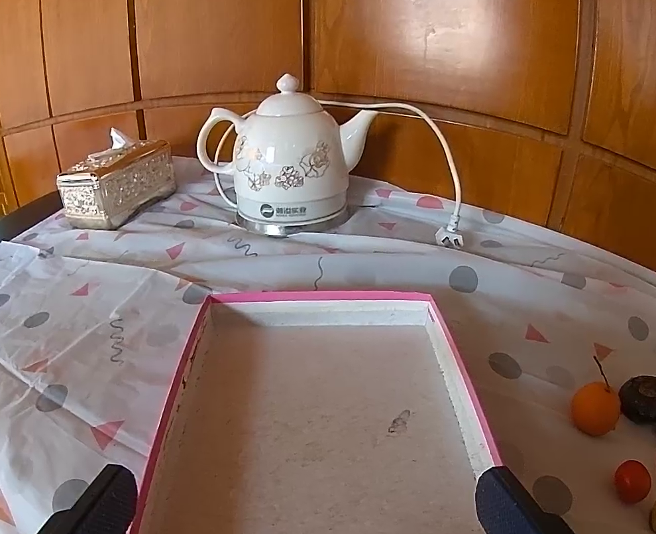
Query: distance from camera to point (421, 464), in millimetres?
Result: Looking through the camera, point (421, 464) is about 215 millimetres away.
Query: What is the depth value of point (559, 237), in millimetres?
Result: Point (559, 237) appears at a camera distance of 491 millimetres.
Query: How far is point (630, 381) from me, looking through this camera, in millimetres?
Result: The estimated depth of point (630, 381) from the camera is 268 millimetres.
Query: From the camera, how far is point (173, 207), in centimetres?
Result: The range from the camera to point (173, 207) is 59.0 centimetres.
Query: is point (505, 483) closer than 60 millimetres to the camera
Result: No
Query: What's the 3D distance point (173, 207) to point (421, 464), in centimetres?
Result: The distance from point (173, 207) to point (421, 464) is 51.8 centimetres.
